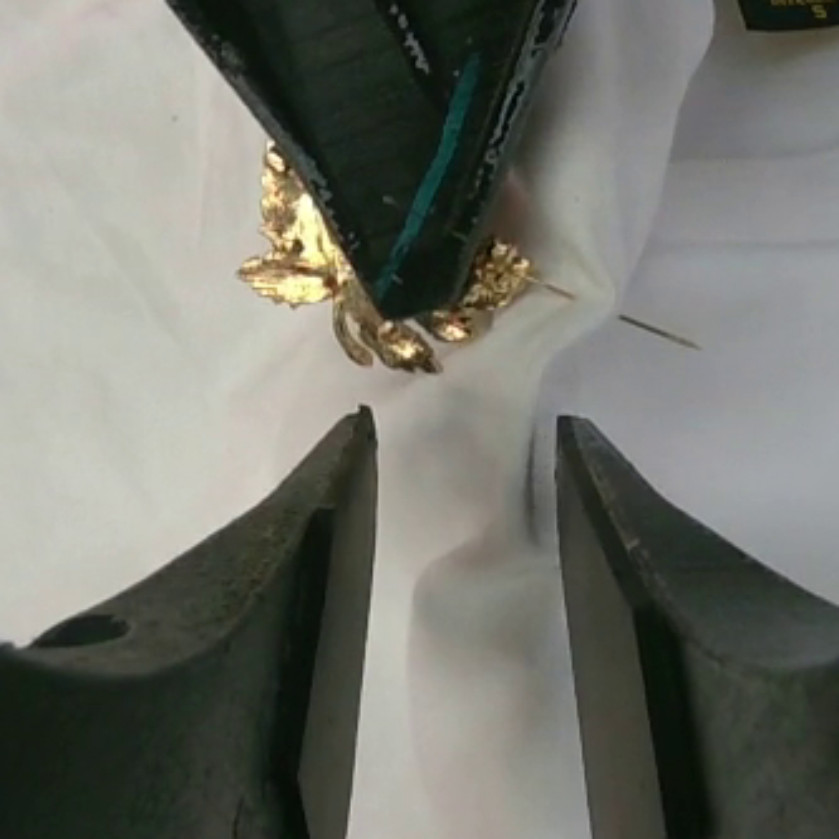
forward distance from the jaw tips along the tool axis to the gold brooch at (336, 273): 1.1 inches.
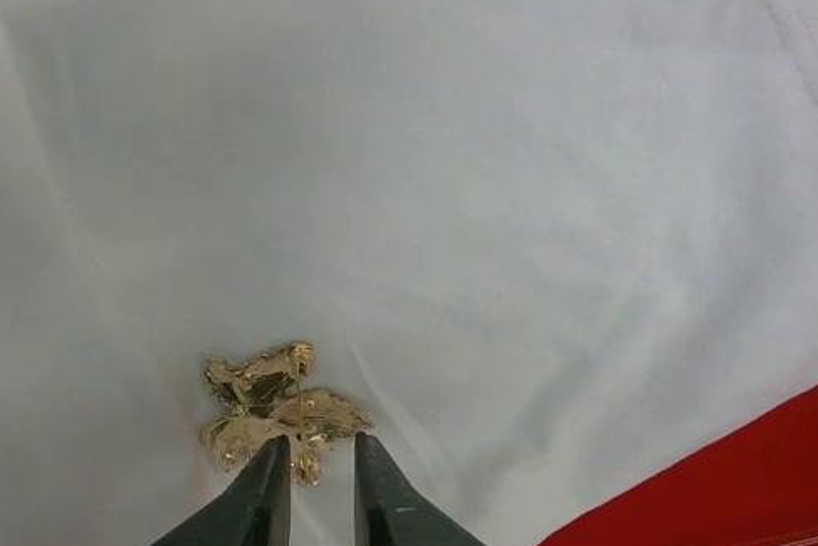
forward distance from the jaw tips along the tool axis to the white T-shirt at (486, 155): 1.4 inches.
